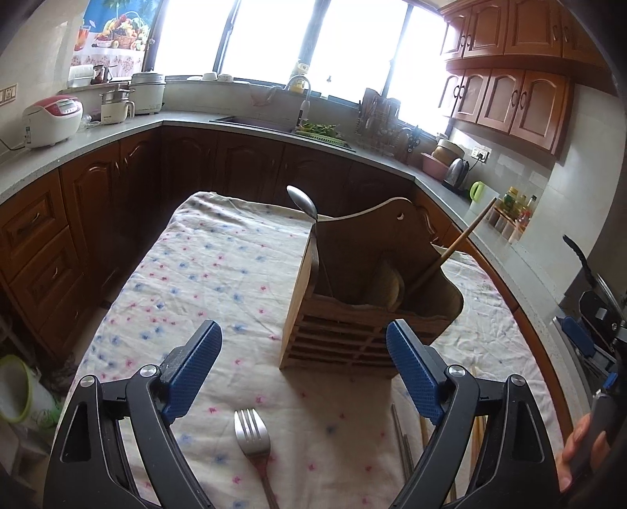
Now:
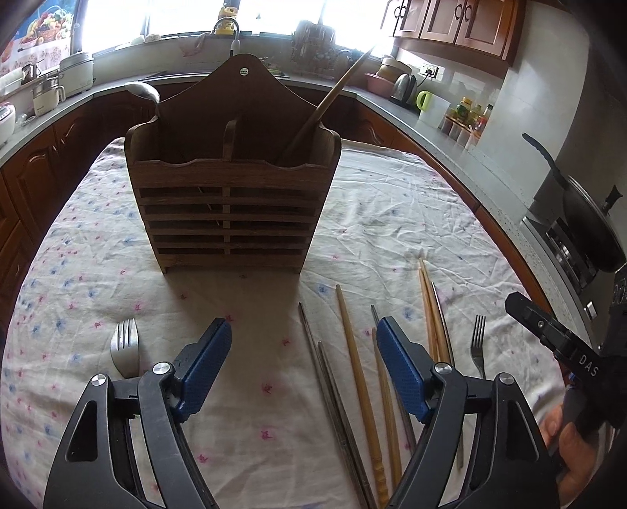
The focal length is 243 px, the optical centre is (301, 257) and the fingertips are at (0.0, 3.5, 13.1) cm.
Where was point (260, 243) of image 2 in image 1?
[378, 361]
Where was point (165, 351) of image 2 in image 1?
[292, 442]
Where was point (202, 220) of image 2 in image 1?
[344, 343]
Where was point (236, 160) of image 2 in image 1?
[396, 310]
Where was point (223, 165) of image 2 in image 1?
[386, 313]
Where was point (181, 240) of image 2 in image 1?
[316, 352]
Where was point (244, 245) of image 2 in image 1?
[366, 361]
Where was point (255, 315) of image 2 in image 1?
[361, 413]
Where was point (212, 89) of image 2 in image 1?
[369, 226]
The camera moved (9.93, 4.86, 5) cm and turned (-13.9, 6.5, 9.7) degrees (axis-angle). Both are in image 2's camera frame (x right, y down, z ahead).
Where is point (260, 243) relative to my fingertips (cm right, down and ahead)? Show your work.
Same point in image 1: (378, 361)
Lens distortion: too large to triangulate
Depth ≈ 20.3 cm
Right of the camera = (x − centre x) × depth / focal length = (260 − 301) × 20.3 / 243 = -3.4 cm
Down from the camera = (y − centre y) × depth / focal length = (243 − 257) × 20.3 / 243 = -1.2 cm
From the fingertips = (right, down, depth) − fingertips = (-3.4, -1.2, 20.3) − (0.0, 3.5, 13.1) = (-3.4, -4.7, 7.2) cm
Would the fingertips close on that exact spot? no
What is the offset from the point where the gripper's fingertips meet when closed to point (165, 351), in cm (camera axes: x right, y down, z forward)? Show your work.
Same point in image 1: (292, 442)
Lens distortion: too large to triangulate
Depth ≈ 15.9 cm
Right of the camera ≈ -10.7 cm
Down from the camera ≈ 7.5 cm
From the fingertips = (right, down, depth) − fingertips = (-10.7, 7.5, 15.9) − (0.0, 3.5, 13.1) = (-10.7, 4.0, 2.8) cm
Would the fingertips close on that exact spot? no
